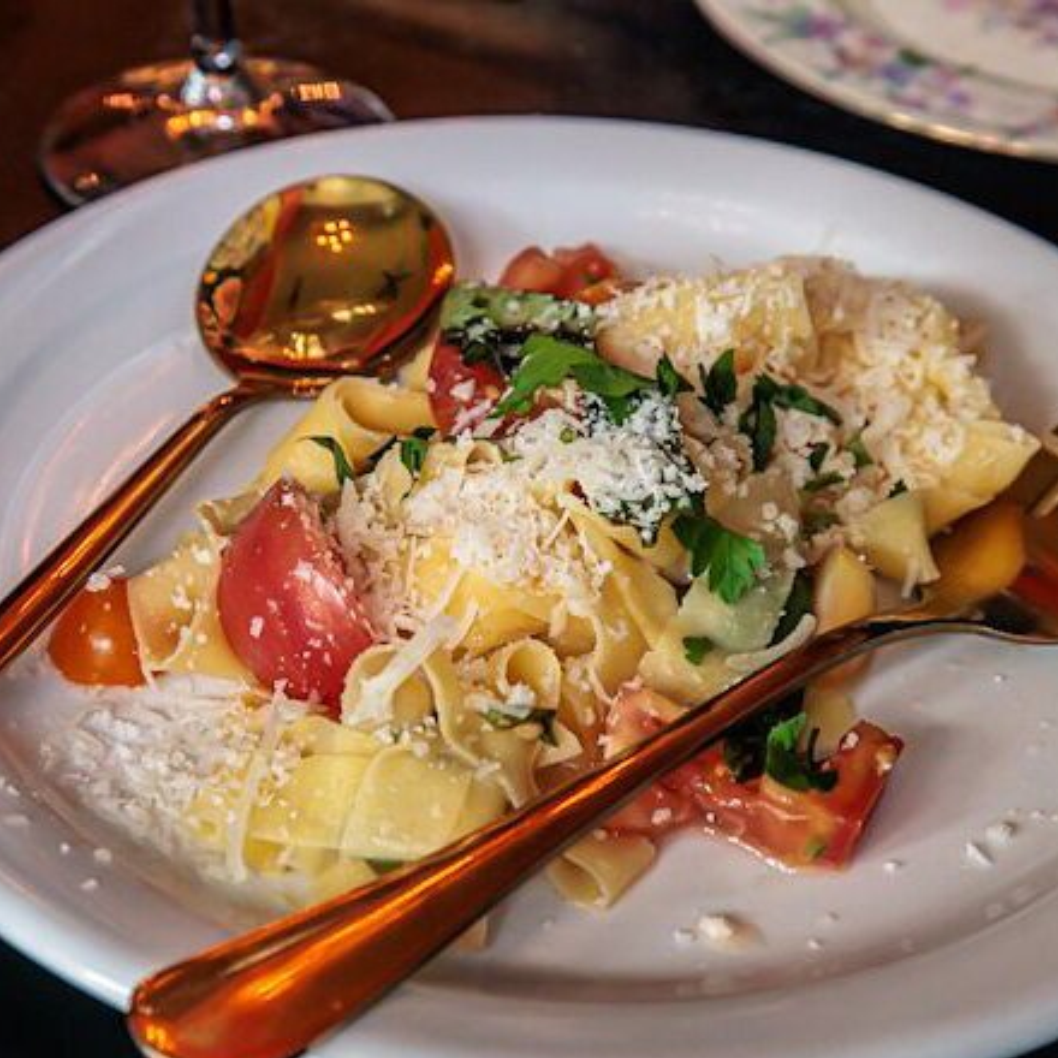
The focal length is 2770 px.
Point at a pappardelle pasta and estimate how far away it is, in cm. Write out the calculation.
Location: (556, 571)
Endpoints: (87, 736), (989, 390)
Span in pixels = sqrt((989 - 87)^2 + (736 - 390)^2) = 966 px
True span ≈ 14.1 cm
Depth = focal length * true span / span in pixels = 2770 * 14.1 / 966 = 40.4 cm
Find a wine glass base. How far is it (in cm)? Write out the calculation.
Location: (188, 121)
Endpoints: (42, 150), (371, 92)
Span in pixels = sqrt((371 - 42)^2 + (150 - 92)^2) = 334 px
True span ≈ 6.8 cm
Depth = focal length * true span / span in pixels = 2770 * 6.8 / 334 = 56.4 cm
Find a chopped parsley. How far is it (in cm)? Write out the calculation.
Location: (573, 366)
Endpoints: (515, 371), (655, 388)
Span in pixels = sqrt((655 - 515)^2 + (388 - 371)^2) = 141 px
True span ≈ 2.1 cm
Depth = focal length * true span / span in pixels = 2770 * 2.1 / 141 = 41.3 cm
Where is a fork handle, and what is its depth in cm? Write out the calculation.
Location: (417, 905)
Endpoints: (150, 1056), (914, 631)
Span in pixels = sqrt((914 - 150)^2 + (1056 - 631)^2) = 874 px
True span ≈ 10.7 cm
Depth = focal length * true span / span in pixels = 2770 * 10.7 / 874 = 33.9 cm
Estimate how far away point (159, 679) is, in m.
0.402
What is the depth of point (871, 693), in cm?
41.0
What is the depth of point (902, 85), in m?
0.551
